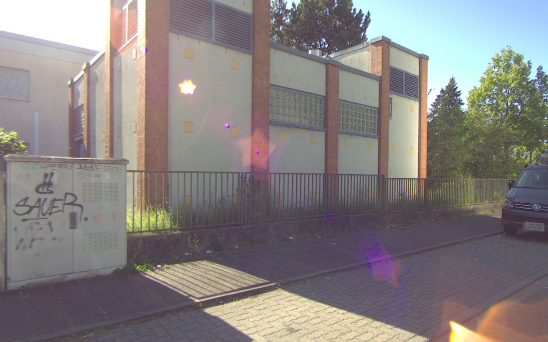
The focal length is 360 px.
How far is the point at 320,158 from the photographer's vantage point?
10887 mm

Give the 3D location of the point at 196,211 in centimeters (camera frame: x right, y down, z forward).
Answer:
(-158, 81, 737)

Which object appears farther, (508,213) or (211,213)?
(508,213)

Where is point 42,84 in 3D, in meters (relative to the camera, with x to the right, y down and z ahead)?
(-12.14, -4.38, 19.41)

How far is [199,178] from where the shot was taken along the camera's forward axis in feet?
27.6

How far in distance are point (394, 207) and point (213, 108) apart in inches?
244

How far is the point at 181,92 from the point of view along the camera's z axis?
811cm

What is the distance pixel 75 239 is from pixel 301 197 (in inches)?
255

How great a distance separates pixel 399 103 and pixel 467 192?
4357 millimetres

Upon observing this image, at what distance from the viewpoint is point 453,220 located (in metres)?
11.6

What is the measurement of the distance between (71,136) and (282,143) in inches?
353

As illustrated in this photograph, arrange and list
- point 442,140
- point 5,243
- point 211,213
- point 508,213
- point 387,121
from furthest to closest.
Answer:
point 442,140 → point 387,121 → point 508,213 → point 211,213 → point 5,243

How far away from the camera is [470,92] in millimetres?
36012

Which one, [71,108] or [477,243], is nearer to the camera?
[477,243]

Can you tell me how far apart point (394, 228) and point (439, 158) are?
414 inches

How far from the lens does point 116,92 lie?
950cm

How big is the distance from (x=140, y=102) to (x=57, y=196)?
3.49 metres

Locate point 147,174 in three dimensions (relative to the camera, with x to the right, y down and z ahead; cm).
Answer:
(-257, 7, 740)

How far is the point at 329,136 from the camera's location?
11.0 meters

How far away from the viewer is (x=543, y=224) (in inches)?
333

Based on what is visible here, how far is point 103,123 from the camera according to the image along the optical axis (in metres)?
10.4

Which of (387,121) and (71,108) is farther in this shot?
(71,108)

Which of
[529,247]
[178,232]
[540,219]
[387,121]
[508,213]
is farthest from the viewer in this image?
[387,121]
